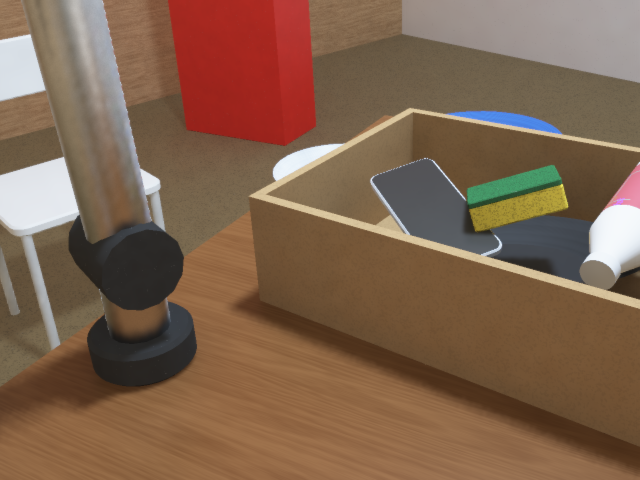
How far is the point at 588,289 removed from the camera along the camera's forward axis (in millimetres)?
561

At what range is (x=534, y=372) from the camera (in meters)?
0.615

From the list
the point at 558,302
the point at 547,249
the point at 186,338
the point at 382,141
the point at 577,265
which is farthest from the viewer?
the point at 382,141

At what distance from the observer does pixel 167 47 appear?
4411mm

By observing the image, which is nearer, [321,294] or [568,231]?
[321,294]

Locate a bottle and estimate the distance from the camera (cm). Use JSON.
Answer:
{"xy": [615, 237], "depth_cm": 64.2}

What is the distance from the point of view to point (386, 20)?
5417mm

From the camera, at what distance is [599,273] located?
0.631 m

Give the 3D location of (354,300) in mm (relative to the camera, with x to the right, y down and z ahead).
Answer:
(32, 56, 709)

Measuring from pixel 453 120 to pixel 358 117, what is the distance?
3.129 meters

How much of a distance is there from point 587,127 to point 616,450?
3349mm

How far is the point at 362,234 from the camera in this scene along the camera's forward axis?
66.8 centimetres

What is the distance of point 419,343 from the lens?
0.680m

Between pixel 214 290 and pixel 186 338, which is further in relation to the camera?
pixel 214 290

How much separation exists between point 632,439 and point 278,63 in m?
3.089

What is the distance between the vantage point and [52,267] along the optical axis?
8.989ft

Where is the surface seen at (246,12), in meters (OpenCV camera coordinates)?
(-0.333, -1.032, 3.454)

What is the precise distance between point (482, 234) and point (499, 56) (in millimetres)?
4431
